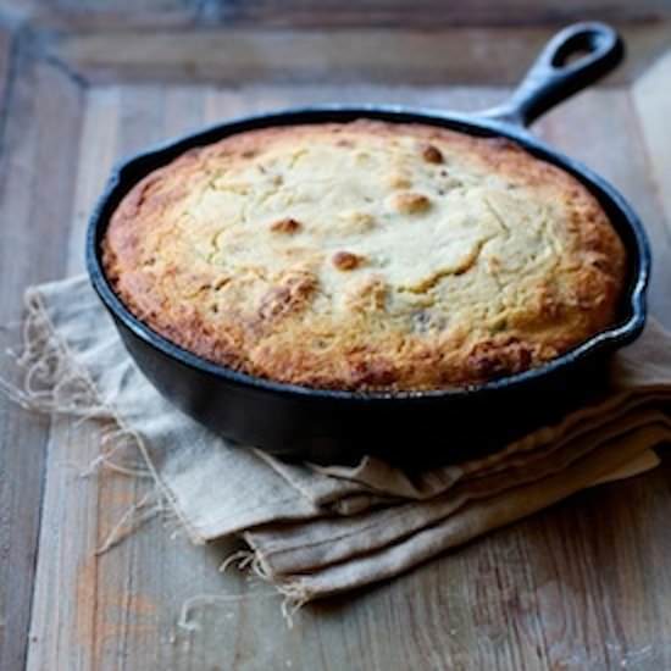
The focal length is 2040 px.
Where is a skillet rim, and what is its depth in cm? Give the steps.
Position in the image: (393, 115)
Endpoints: (90, 222), (647, 261)
Apparent span = sqrt((647 - 90)^2 + (261 - 222)^2) = 558 px
Real span ≈ 26.6 cm
Distance from the camera = focal length * real span / apparent span = 2040 * 26.6 / 558 = 97.2 cm
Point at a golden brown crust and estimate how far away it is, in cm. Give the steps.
Position in the image: (366, 255)
Endpoints: (103, 244), (622, 266)
Apparent span = sqrt((622 - 103)^2 + (266 - 244)^2) = 519 px
Real span ≈ 23.5 cm
Distance from the camera = focal length * real span / apparent span = 2040 * 23.5 / 519 = 92.4 cm
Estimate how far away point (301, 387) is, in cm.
85.3
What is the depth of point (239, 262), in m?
0.913
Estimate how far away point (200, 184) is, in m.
0.965
